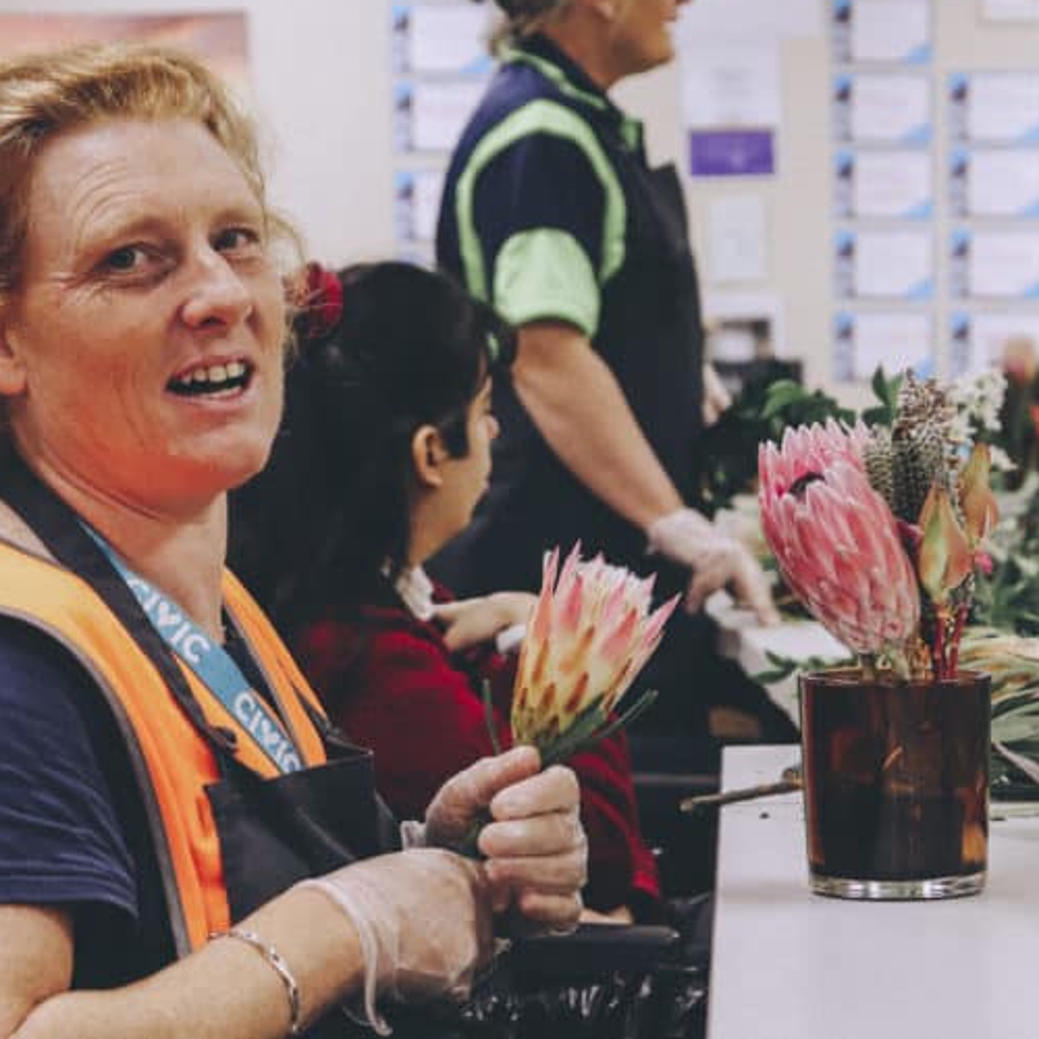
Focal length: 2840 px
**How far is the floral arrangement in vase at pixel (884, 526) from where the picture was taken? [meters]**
1.548 m

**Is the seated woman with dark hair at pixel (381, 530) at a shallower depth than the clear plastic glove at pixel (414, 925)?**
no

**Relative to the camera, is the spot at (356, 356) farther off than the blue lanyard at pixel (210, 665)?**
yes

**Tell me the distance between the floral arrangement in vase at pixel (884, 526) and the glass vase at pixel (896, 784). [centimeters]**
14.6 cm

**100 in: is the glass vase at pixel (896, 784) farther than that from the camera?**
no

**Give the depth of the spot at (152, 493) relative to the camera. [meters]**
1.625 m

